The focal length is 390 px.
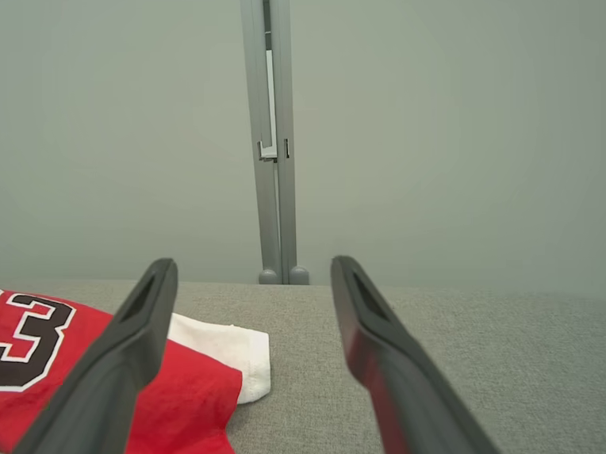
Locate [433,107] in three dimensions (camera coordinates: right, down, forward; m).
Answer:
(0.200, -0.186, 0.650)

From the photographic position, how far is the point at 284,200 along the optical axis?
727 millimetres

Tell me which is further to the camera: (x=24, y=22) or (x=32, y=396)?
(x=24, y=22)

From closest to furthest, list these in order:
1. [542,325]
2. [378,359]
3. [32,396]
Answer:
[378,359] < [32,396] < [542,325]

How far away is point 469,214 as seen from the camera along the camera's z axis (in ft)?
2.334

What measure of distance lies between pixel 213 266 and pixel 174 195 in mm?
164

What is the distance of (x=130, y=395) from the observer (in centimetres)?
7.3

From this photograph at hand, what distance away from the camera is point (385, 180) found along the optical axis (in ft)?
2.307

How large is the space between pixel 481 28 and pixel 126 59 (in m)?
0.546

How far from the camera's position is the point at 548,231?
711mm

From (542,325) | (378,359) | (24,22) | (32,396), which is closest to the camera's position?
(378,359)

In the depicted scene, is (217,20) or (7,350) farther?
(217,20)

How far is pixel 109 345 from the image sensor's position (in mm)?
74

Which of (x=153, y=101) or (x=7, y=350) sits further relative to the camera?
(x=153, y=101)

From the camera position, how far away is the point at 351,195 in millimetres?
719

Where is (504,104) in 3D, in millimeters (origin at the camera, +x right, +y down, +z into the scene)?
(291, -178, 624)

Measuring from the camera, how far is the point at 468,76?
0.620m

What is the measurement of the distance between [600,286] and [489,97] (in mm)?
386

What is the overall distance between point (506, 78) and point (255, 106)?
0.370m

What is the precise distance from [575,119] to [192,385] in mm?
628

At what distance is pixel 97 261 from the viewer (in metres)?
0.769

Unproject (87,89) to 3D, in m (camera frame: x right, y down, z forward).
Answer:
(-0.379, -0.247, 0.649)

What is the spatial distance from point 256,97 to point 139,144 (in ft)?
0.751
